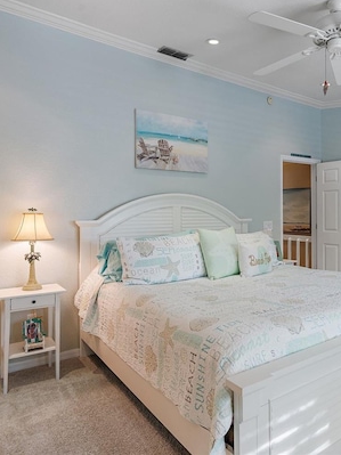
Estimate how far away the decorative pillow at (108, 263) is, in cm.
288.5
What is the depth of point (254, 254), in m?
3.07
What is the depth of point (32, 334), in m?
2.73
